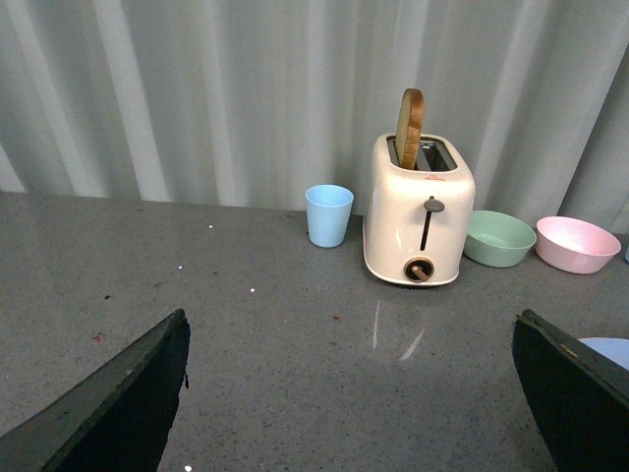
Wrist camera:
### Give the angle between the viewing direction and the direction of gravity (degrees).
approximately 59°

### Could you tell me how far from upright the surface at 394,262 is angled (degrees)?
approximately 0°

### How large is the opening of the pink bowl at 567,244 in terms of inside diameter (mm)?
approximately 113 millimeters

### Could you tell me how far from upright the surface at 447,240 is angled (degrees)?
approximately 1°

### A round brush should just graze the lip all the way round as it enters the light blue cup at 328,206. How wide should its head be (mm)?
approximately 71 millimeters

